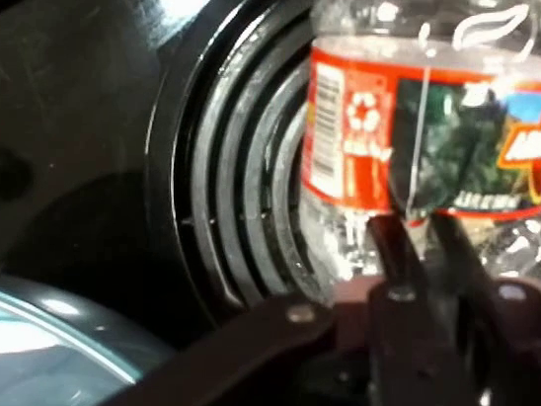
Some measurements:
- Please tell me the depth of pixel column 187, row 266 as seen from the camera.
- 32.5 centimeters
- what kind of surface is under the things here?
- a shiny black stovetop
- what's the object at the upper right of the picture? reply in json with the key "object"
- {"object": "plastic bottle"}
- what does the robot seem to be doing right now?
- it seems to be reaching for or gripping a clear plastic bottle.
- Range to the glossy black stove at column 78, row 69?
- 32.3 centimeters
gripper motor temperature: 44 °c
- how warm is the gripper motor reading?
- 44 °c
